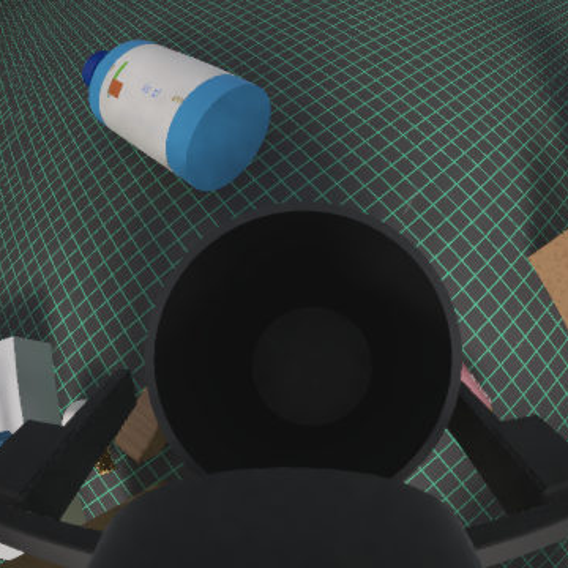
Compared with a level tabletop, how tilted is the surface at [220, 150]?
90°

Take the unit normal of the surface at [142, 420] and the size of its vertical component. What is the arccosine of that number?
0°

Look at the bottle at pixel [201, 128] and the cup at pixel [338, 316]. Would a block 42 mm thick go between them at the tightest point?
Yes

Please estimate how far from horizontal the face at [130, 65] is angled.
5°

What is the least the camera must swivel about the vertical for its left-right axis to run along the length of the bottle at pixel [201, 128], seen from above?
39°

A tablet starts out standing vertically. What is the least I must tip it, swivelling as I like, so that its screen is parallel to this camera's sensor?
75°

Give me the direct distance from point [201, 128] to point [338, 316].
109 mm

